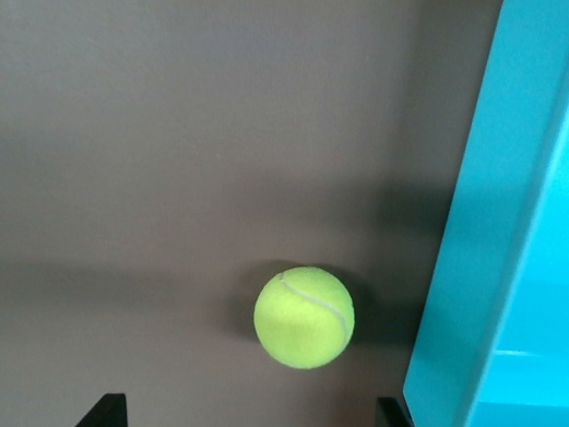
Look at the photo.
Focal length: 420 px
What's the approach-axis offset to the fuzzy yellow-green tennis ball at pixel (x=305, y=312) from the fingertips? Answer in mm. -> About 96 millimetres, forward only.
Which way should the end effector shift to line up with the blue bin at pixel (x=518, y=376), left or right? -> The answer is right.
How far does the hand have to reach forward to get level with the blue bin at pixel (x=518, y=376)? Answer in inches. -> 7.2 inches forward.
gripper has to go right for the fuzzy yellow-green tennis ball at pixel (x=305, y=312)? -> yes
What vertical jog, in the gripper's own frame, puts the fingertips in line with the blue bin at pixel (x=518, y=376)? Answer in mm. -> Move the gripper 67 millimetres down.
